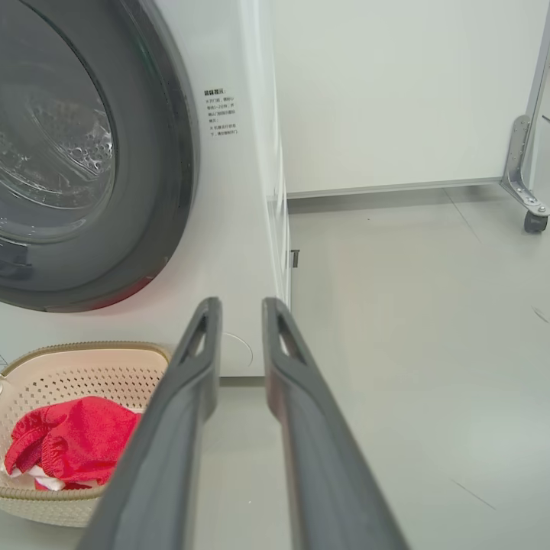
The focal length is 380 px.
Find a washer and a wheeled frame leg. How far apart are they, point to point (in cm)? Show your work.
Washer: pixel (45, 131), depth: about 42.7 cm
Wheeled frame leg: pixel (537, 216), depth: about 80.0 cm
Gap in the image plane: about 89.3 cm
Depth gap = 80.0 - 42.7 = 37.3 cm
Total distance = sqrt(gap in the image plane^2 + depth gap^2) = sqrt(89.3^2 + 37.3^2) = 96.8 cm
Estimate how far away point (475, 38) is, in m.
0.73
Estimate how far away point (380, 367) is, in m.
0.61
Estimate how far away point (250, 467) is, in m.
0.52
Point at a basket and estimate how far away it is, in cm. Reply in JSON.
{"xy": [113, 371], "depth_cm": 57.5}
